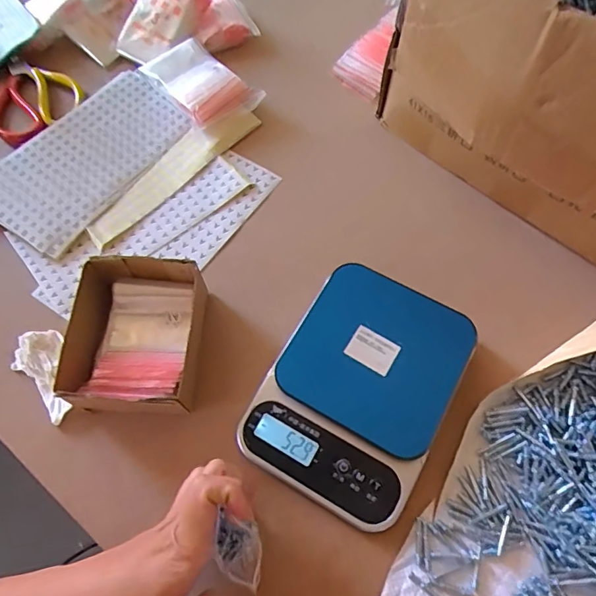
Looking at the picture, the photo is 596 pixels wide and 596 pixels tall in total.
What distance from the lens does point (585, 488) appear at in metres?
0.370

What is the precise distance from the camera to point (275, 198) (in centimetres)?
52.4

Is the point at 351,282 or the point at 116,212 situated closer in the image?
the point at 351,282

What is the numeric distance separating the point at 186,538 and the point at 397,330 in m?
0.232

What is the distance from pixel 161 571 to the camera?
0.919ft

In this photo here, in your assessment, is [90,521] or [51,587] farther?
[90,521]

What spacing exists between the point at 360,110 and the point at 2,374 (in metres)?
0.483

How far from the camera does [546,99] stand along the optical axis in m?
0.351

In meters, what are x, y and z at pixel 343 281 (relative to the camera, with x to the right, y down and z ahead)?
(0.041, -0.015, 0.426)

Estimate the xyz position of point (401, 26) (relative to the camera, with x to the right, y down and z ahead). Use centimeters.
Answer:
(9.8, -25.7, 44.7)

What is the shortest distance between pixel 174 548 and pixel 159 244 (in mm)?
302

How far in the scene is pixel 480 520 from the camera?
37.3 centimetres

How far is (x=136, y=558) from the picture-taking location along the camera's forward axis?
293 mm

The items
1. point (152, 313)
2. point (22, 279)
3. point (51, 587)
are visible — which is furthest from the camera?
point (22, 279)

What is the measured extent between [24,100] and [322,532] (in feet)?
2.000

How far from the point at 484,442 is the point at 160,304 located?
31.3 centimetres

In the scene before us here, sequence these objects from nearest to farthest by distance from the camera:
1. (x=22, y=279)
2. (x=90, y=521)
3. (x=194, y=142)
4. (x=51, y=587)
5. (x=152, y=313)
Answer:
(x=51, y=587), (x=90, y=521), (x=152, y=313), (x=22, y=279), (x=194, y=142)

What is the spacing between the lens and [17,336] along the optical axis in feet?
1.446

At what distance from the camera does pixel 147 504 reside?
38.5cm

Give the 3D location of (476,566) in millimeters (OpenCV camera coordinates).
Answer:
(137, 205, 361)

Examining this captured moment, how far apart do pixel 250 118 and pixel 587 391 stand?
45.2 centimetres

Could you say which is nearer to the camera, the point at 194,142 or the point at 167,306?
the point at 167,306

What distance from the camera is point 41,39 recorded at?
0.633m
